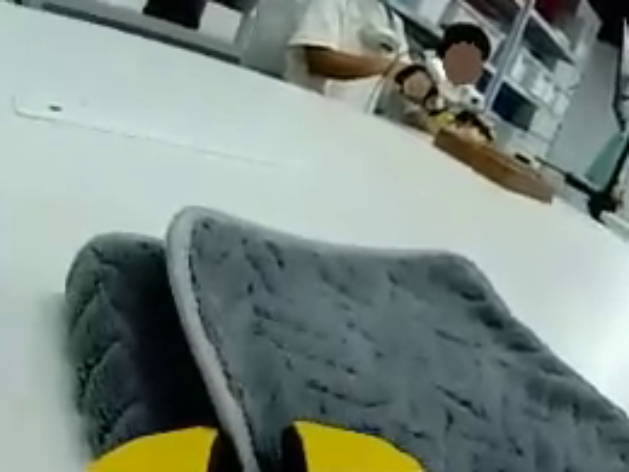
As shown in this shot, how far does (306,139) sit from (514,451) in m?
0.487

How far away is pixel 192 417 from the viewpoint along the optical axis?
0.402ft

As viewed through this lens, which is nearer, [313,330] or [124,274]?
[124,274]

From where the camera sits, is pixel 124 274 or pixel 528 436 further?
pixel 528 436

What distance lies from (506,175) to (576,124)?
4693 mm

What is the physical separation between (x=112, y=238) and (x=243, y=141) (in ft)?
1.046

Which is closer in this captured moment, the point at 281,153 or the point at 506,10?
the point at 281,153

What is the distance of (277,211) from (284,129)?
0.958 ft

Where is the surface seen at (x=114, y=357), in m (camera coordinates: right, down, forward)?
(-0.052, 0.033, 0.126)

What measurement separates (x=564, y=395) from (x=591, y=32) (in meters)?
5.368

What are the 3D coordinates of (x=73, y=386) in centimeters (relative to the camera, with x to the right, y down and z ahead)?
(-6.9, 4.5, 13.3)

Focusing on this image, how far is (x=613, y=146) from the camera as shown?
1862 millimetres

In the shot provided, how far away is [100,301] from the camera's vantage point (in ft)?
0.457

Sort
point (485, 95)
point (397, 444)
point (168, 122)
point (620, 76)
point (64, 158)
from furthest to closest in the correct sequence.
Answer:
1. point (485, 95)
2. point (620, 76)
3. point (168, 122)
4. point (64, 158)
5. point (397, 444)

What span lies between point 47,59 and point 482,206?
615mm

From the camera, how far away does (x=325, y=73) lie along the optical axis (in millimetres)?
1440

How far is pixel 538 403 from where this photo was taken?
0.205 metres

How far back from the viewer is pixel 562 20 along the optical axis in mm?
4099

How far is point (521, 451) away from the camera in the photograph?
0.546ft

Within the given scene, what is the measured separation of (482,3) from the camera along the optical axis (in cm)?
361.9

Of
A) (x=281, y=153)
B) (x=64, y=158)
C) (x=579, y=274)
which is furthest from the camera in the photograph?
(x=579, y=274)

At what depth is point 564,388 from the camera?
220 mm

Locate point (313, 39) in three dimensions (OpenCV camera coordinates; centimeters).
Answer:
(0.6, -57.6, 144.1)
